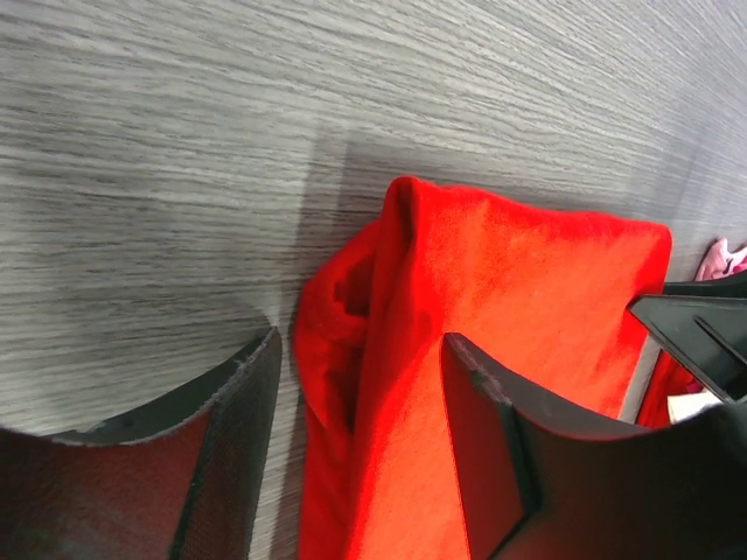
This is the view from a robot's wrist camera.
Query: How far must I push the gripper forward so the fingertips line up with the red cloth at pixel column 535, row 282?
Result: 4.6 cm
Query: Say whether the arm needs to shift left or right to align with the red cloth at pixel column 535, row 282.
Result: right
